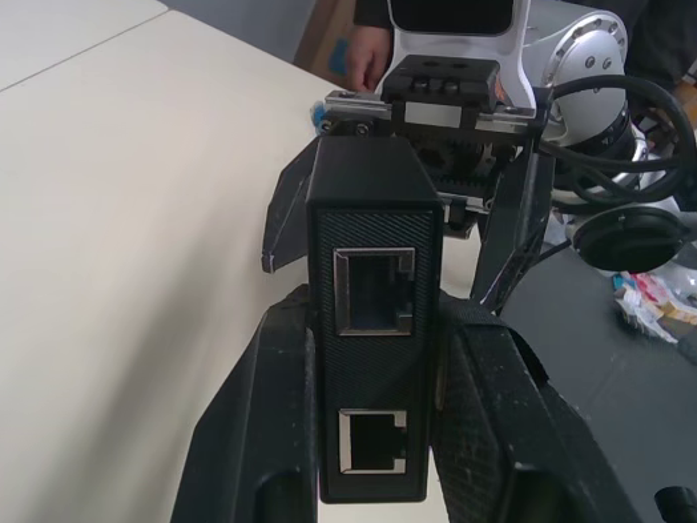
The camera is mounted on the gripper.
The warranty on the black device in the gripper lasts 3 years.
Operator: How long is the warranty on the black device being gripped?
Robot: 3 years
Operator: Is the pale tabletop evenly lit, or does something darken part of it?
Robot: A soft shadow falls across it
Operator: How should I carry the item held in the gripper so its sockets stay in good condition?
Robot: Hold it by its sides and keep fingers and dirt out of the openings.
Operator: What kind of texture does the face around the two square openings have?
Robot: Fine diagonal ridges
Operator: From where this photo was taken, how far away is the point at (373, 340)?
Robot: 0.082 m
